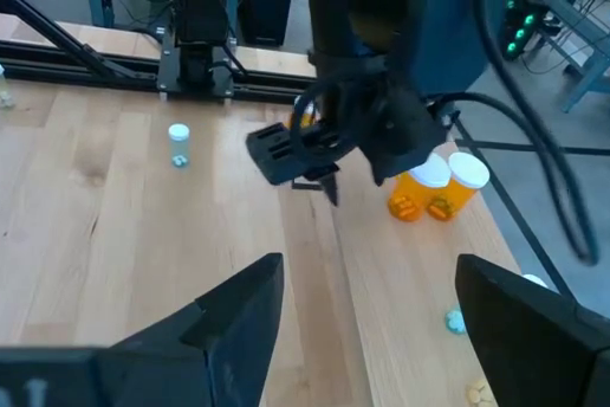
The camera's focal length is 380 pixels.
Query: How far apart sideways are the gripper tips and the orange medicine bottle located at (x=420, y=183), and in what direction?
A: left 0.077 m
B: right 0.077 m
Result: B
Query: Robot, how far forward along the tool axis is the orange medicine bottle located at (x=420, y=183) from your fingertips?
A: 0.178 m
B: 0.269 m
C: 0.409 m
Result: B
